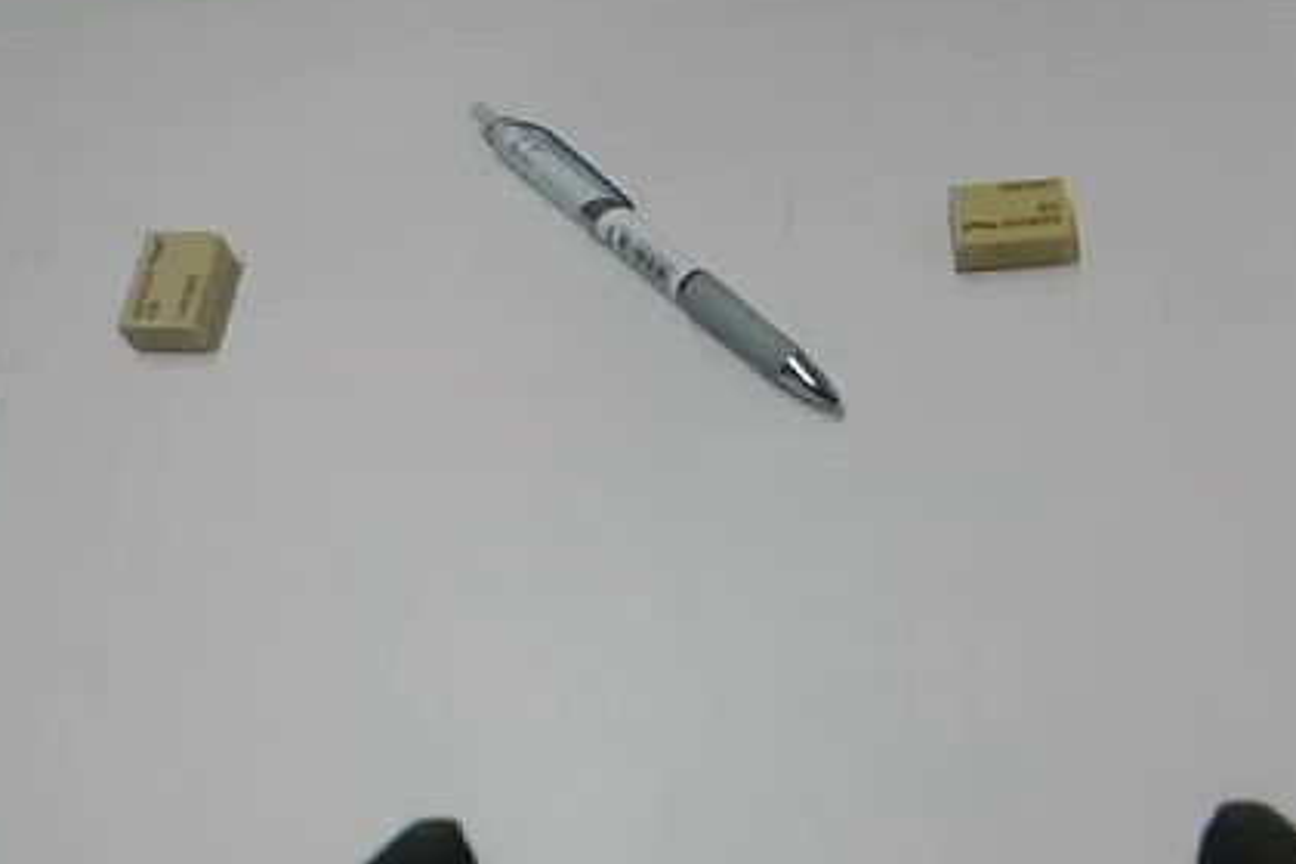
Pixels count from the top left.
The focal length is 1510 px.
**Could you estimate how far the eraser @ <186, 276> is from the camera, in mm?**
~409 millimeters.

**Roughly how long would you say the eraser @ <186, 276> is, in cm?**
~3.5 centimeters.

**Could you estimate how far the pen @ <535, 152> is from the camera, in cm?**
~42.7 centimeters.

